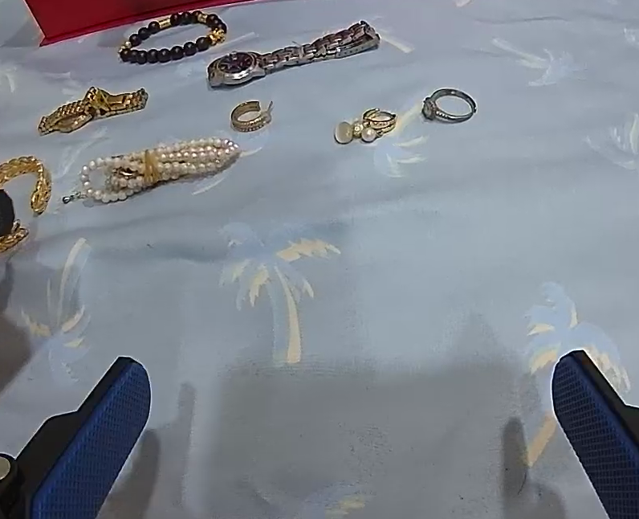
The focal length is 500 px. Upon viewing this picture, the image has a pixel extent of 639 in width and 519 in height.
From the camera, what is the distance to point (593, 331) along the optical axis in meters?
0.141

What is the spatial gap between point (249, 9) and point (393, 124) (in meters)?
0.154

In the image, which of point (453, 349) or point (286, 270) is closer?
point (453, 349)

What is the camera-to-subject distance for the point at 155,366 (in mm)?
157

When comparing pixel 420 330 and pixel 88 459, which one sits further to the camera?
pixel 420 330

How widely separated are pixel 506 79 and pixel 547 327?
13.1 centimetres

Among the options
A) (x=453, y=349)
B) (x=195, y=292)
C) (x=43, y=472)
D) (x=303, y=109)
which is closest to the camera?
(x=43, y=472)

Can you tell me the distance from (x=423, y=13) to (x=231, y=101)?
4.98 inches

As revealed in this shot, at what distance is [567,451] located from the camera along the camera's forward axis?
0.122m

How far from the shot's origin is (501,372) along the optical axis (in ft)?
0.458

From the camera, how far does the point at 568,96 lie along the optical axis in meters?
0.205

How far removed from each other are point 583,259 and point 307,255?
97 mm

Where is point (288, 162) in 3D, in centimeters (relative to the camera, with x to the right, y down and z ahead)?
(-1.3, -4.0, 20.2)

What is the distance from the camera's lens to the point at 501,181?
18.1 cm

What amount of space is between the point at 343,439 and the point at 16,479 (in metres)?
0.091

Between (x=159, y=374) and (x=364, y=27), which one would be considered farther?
(x=364, y=27)

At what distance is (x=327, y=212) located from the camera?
0.184 m

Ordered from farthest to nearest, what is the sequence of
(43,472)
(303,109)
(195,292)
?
(303,109), (195,292), (43,472)

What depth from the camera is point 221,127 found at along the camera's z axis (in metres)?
0.223

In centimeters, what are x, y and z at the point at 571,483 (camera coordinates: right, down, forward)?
(6.9, 6.4, 11.6)

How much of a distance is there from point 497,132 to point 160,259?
14.6 cm

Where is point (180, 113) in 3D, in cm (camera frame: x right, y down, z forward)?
(-7.0, -7.2, 23.5)

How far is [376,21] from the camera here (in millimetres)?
261
